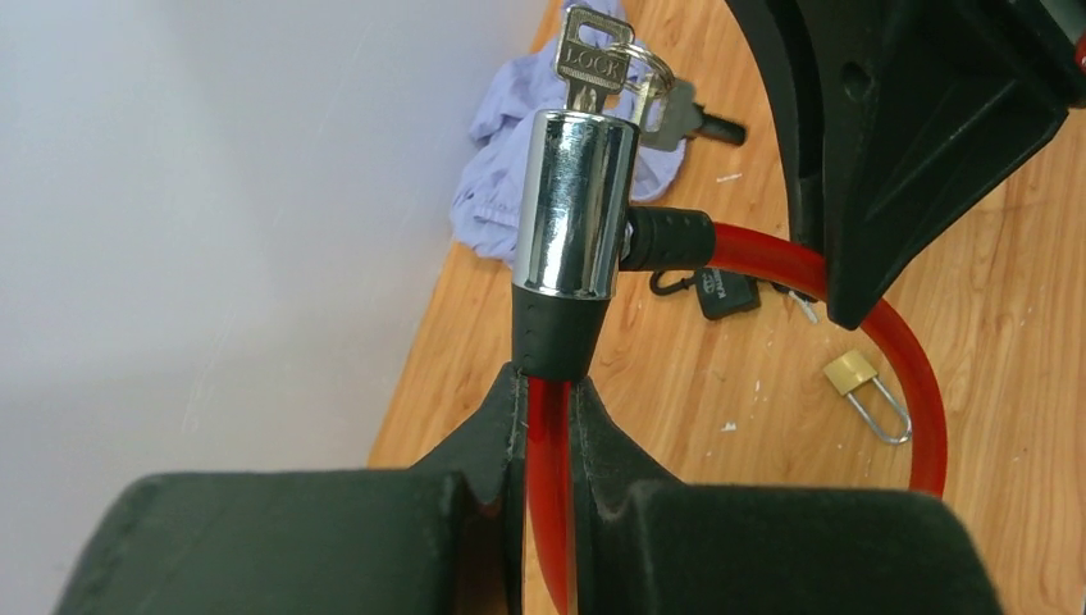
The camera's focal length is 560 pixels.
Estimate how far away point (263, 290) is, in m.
0.639
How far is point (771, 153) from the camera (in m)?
0.539
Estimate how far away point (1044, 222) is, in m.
0.384
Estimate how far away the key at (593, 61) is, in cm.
11.7
